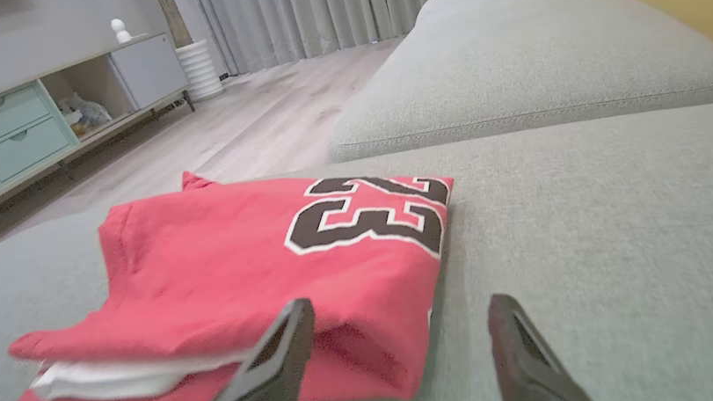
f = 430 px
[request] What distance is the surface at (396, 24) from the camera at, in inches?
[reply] The camera is 136.5 inches from the surface at (396, 24).
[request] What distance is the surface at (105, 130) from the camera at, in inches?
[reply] The camera is 93.1 inches from the surface at (105, 130).
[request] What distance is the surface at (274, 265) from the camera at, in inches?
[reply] The camera is 7.7 inches from the surface at (274, 265).
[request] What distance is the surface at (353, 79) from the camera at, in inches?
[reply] The camera is 100.5 inches from the surface at (353, 79).
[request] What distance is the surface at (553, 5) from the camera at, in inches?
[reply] The camera is 34.7 inches from the surface at (553, 5).
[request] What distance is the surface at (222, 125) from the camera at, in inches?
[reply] The camera is 98.0 inches from the surface at (222, 125).
